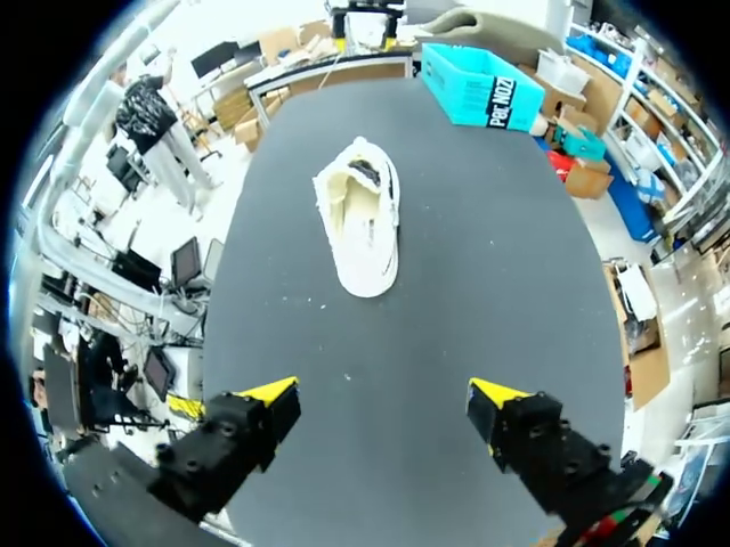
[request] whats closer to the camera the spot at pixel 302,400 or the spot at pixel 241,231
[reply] The spot at pixel 302,400.
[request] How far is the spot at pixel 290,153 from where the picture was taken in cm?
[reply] 44.3 cm.
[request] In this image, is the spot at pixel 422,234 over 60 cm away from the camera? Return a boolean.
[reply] False
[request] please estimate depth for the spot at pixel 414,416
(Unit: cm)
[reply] 25.5 cm.
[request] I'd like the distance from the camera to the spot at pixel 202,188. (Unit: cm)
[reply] 158.8 cm.
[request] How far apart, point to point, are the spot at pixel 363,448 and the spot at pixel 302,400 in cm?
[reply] 9.7 cm.
